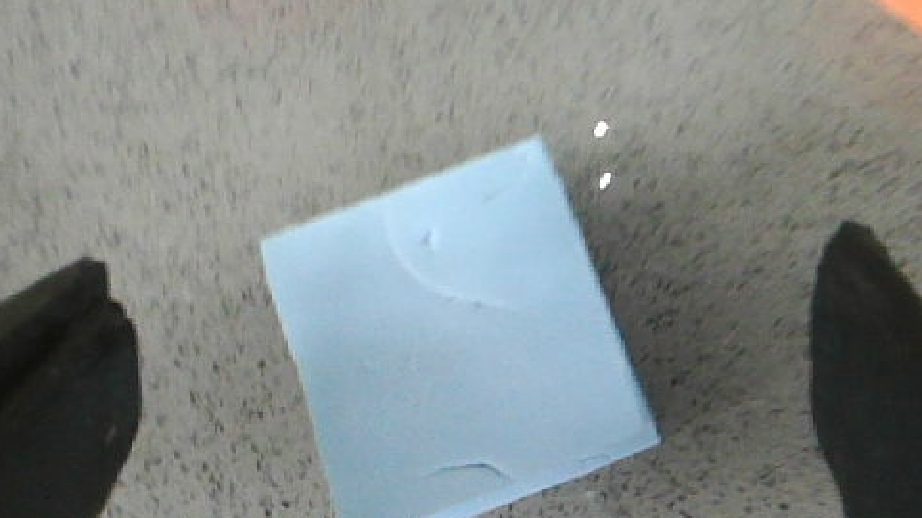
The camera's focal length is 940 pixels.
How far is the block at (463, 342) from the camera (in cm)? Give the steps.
Real size ≈ 5.8 cm
Edges: (307, 402), (601, 290)
Size in pixels = √((601 - 307)² + (402 - 290)²) = 315 px
Distance = focal length · real size / size in pixels = 940 · 5.8 / 315 = 17.3 cm
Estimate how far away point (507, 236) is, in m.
0.182
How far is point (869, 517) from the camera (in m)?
0.089
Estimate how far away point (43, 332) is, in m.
0.082
